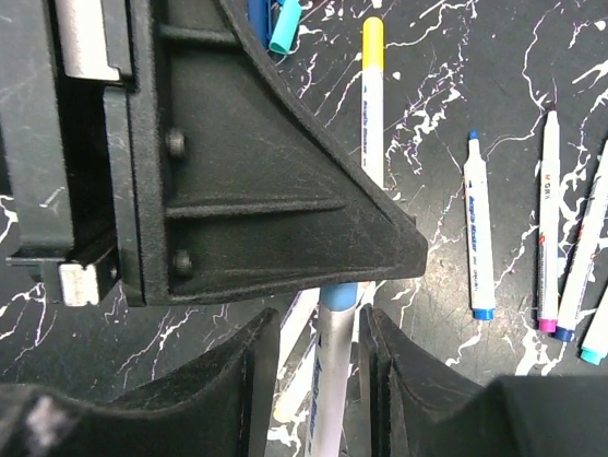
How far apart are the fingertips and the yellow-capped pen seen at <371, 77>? Around 0.169 m
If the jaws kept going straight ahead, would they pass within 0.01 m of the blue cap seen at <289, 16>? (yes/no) No
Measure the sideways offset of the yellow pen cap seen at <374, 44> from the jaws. Right: 0.031 m
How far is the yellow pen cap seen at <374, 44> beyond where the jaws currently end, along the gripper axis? Around 0.183 m
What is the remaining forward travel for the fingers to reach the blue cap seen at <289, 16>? Around 0.201 m
